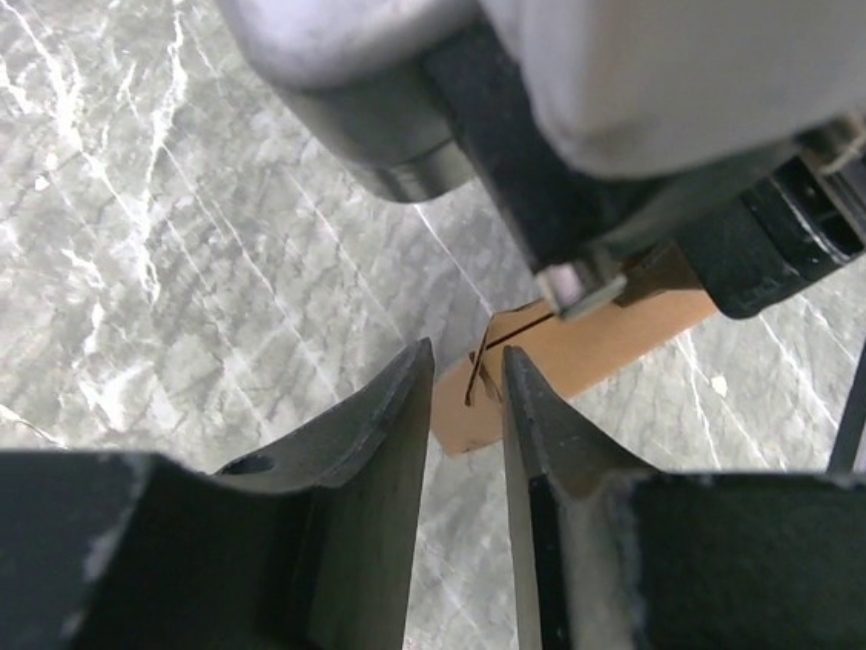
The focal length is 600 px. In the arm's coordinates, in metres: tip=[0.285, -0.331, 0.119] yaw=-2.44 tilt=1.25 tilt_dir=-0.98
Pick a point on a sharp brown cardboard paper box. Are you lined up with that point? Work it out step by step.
Sharp brown cardboard paper box: pixel (581, 351)
Spot straight below the gripper: (395, 412)
Error right in the picture ≈ 0.042 m
Error up in the picture ≈ 0.010 m
Picture right, in the arm's axes = (cos(yaw), sin(yaw)) = (cos(-2.44), sin(-2.44)) = (-0.764, -0.645)
Picture up, in the arm's axes = (-sin(yaw), cos(yaw)) = (0.645, -0.764)
Move = error right · picture right + error up · picture up = 0.042 · (-0.764, -0.645) + 0.010 · (0.645, -0.764) = (-0.026, -0.035) m
Target = tip + move = (0.285, -0.331) + (-0.026, -0.035) = (0.259, -0.366) m
Length of the move = √((-0.026)² + (-0.035)²) = 0.044 m
Lined up (within 0.02 m)? 0.044 ≥ 0.02, so no
